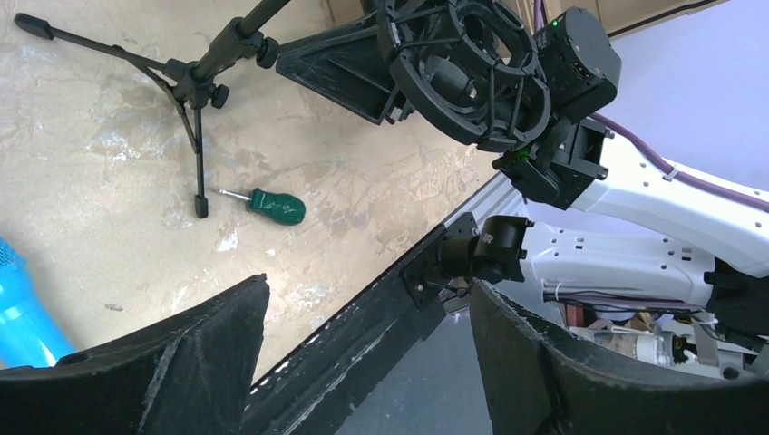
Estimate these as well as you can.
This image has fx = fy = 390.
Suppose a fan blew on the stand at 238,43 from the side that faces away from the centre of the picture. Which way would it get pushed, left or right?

Right

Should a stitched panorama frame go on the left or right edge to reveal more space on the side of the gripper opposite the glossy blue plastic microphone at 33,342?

Right

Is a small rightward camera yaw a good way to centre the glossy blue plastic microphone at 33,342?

No

